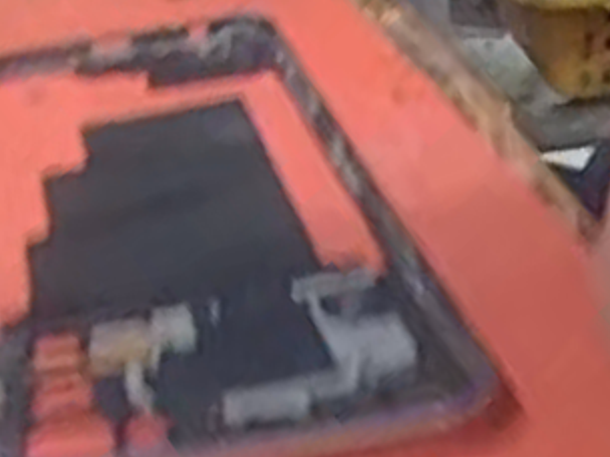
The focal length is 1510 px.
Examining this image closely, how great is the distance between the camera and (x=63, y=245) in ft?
0.872

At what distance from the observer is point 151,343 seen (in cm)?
23.3

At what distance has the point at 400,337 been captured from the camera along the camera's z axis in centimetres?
22.9

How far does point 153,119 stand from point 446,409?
118mm

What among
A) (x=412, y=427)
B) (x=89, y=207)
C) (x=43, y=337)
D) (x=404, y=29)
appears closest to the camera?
(x=412, y=427)

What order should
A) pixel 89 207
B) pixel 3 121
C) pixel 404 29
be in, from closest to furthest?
pixel 89 207
pixel 3 121
pixel 404 29

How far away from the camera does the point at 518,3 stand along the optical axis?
0.709 metres

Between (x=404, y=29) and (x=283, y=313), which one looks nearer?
(x=283, y=313)

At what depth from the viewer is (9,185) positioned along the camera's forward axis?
0.287 metres

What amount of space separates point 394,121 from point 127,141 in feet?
0.173

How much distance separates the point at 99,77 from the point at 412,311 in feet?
0.388

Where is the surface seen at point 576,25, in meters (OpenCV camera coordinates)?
(0.123, -0.093, 0.710)

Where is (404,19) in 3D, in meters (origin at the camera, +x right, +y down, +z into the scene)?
(0.023, -0.049, 0.358)

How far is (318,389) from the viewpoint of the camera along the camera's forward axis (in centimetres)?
21.9

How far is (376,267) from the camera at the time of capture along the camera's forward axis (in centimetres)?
24.9

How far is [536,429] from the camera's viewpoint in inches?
8.26

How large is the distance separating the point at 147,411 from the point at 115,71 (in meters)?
0.127

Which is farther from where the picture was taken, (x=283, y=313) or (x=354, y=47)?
(x=354, y=47)

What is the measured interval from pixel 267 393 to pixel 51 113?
0.117 metres

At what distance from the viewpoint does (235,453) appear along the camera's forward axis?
204 millimetres

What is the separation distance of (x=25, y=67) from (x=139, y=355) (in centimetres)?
11.8

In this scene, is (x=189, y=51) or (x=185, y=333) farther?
(x=189, y=51)

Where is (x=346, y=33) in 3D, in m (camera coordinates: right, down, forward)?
(0.009, -0.044, 0.345)
